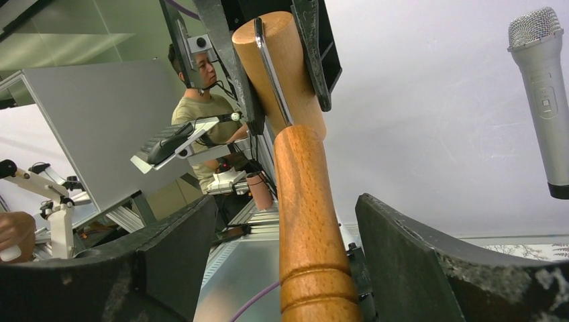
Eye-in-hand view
Operator: What's the along-axis gap between the gripper tips and the microphone seen at [544, 86]?
Robot: 7.9 inches
Operator: What left-right shift would put the TCP in line with the microphone seen at [544, 86]?
Robot: 11.8 inches right
